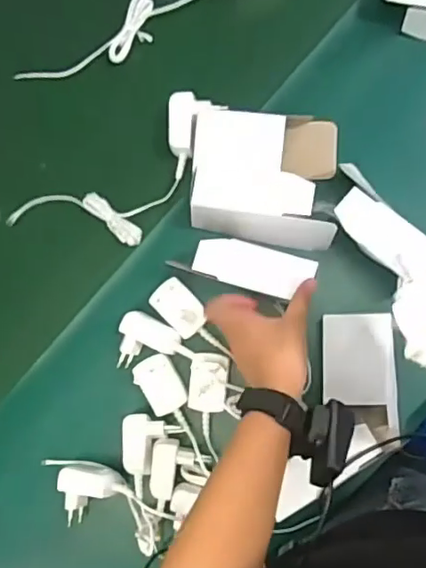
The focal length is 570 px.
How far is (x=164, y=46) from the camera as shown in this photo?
0.670m

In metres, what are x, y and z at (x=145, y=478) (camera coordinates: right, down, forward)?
(-0.070, 0.203, 0.567)

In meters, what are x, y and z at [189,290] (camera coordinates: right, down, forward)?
(-0.025, 0.009, 0.606)

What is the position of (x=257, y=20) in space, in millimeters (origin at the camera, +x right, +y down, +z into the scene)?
(50, -297, 689)

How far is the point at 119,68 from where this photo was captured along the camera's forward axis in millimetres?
664

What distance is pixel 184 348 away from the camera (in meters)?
0.590

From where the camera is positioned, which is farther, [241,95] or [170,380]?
[241,95]

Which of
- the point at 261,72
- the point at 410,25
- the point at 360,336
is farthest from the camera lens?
the point at 261,72

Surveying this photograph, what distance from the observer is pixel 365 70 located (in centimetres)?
66.5

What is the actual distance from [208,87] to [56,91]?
17.6 centimetres

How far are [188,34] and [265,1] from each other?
95mm

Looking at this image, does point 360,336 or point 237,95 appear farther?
point 237,95

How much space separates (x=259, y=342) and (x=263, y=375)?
0.095ft

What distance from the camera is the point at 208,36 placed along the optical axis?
67.7 cm

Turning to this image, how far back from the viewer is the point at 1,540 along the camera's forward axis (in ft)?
2.066

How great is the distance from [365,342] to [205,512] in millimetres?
249

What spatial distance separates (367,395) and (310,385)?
0.212ft

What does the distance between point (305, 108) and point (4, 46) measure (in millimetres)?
373

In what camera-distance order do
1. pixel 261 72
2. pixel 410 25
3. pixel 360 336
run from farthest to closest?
pixel 261 72 > pixel 410 25 > pixel 360 336

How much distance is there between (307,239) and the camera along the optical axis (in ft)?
1.943

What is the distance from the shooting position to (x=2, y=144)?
71.8 cm

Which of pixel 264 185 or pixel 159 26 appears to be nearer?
pixel 264 185

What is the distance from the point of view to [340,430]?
0.447 m
